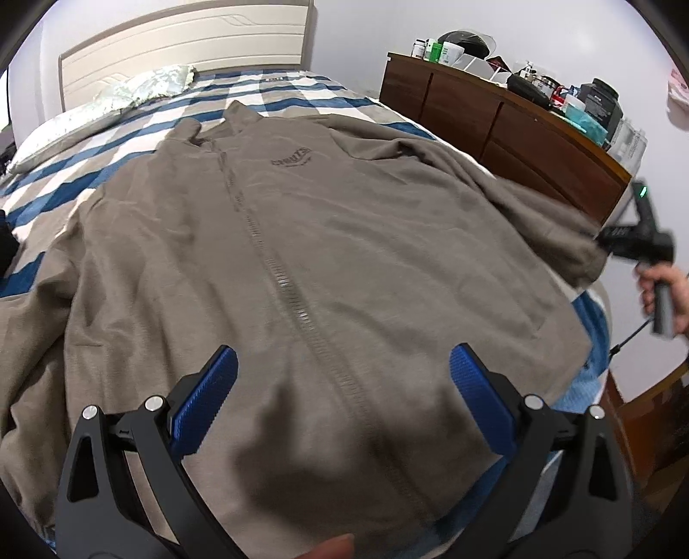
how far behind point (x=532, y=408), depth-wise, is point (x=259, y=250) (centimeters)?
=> about 17.9 cm
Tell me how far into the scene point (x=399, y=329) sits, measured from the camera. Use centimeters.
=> about 20.1 cm
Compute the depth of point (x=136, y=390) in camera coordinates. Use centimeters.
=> about 12.8 cm
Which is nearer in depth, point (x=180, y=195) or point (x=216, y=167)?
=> point (x=180, y=195)
